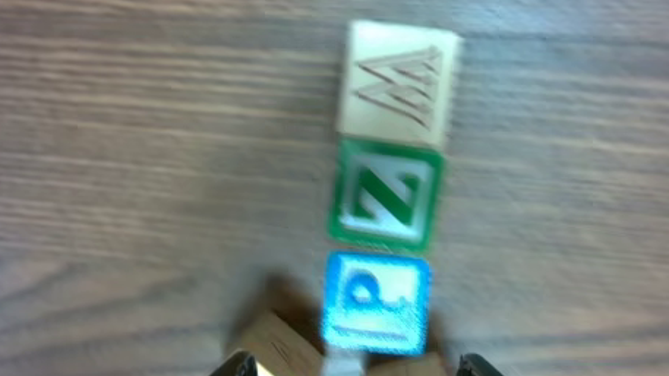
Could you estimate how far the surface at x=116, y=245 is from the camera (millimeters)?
180 mm
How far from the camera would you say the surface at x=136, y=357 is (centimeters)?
19 cm
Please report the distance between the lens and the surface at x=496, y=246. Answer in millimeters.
161 mm
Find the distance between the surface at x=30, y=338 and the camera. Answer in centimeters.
19 cm
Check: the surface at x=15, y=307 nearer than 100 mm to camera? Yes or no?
no
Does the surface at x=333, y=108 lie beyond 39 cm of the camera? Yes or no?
no
